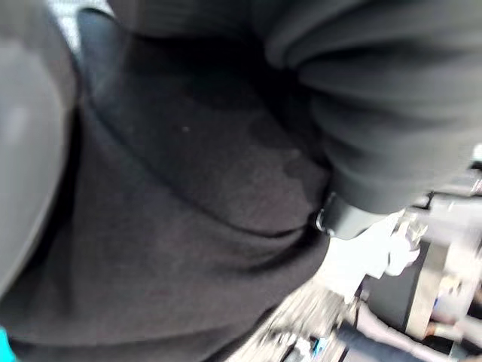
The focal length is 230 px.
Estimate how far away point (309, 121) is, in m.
0.082
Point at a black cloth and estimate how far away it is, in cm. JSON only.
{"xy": [181, 237], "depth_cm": 8.1}
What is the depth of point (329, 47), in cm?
5.6
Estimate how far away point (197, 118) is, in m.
0.076
